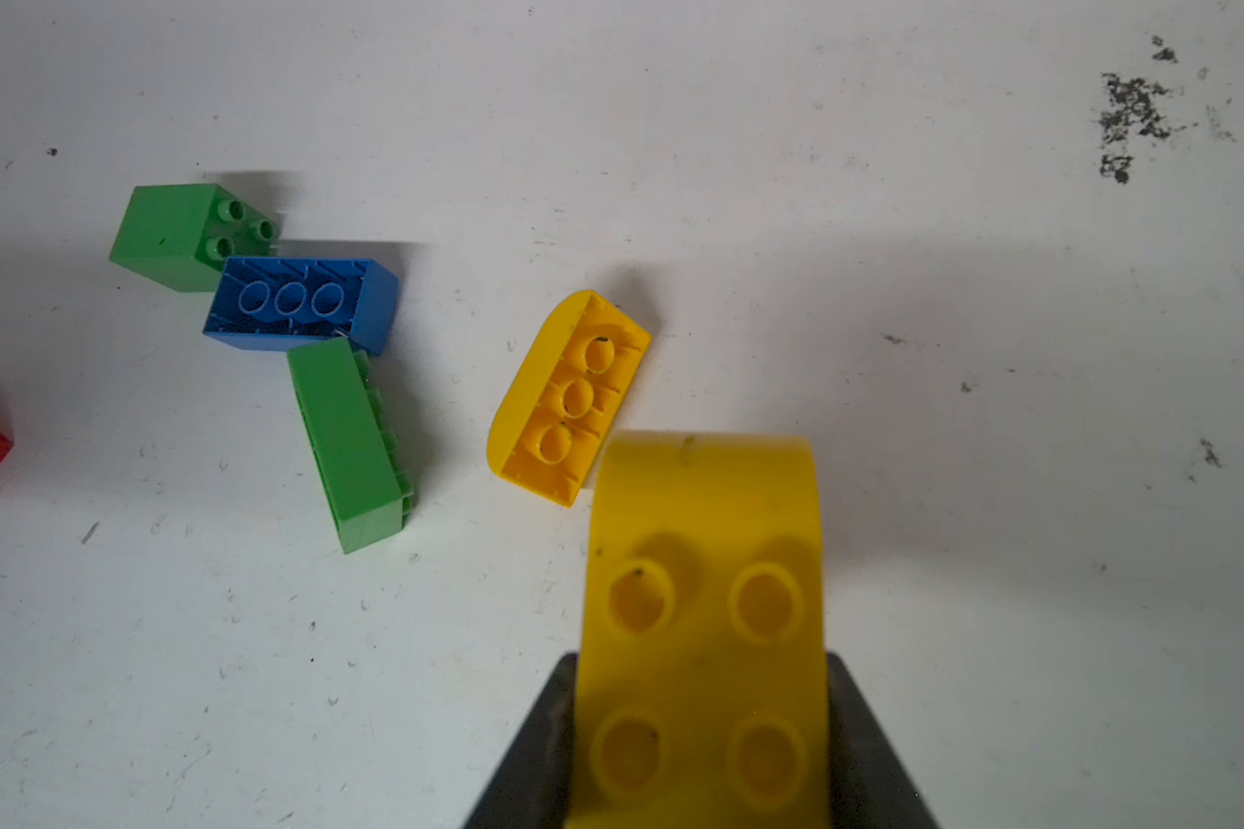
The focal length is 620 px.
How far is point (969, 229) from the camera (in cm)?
23.8
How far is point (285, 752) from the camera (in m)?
0.208
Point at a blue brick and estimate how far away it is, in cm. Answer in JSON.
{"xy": [285, 303], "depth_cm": 24.4}
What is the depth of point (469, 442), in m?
0.234
